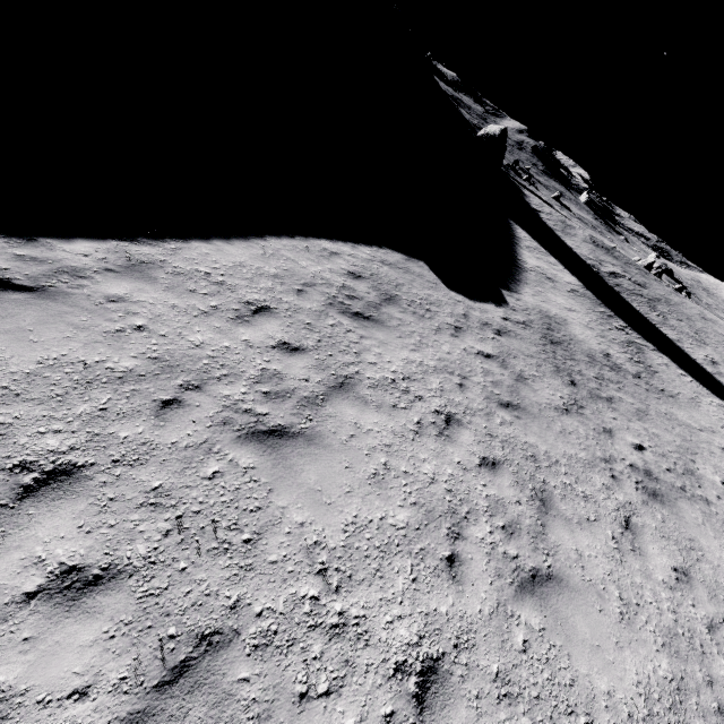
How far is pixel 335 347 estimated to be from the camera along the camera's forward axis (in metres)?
7.02

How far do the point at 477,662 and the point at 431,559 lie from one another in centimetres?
106

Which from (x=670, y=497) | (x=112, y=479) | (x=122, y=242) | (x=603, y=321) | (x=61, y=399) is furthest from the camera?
(x=603, y=321)

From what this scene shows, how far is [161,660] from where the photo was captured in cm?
293

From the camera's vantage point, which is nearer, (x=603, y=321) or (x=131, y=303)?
(x=131, y=303)

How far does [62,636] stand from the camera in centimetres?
280

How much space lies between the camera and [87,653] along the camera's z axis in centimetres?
279

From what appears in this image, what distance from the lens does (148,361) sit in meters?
4.91

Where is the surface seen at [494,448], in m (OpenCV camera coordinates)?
(2.54, 1.66, 6.93)

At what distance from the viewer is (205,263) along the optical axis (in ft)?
23.6

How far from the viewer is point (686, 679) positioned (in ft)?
16.1

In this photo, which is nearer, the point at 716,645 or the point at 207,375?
the point at 207,375

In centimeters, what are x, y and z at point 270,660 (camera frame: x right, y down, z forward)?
(-80, 263, 320)

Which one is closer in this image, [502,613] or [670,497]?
[502,613]

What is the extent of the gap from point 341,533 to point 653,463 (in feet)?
32.7

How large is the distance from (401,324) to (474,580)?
577 cm

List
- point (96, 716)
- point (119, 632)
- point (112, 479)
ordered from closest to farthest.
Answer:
point (96, 716), point (119, 632), point (112, 479)

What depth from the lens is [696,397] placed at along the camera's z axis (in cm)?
1697

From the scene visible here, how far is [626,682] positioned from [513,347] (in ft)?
27.4

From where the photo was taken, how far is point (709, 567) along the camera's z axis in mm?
7246

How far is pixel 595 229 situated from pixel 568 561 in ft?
245

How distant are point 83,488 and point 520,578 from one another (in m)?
5.37

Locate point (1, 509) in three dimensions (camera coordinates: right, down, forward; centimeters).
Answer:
(-317, 130, 319)
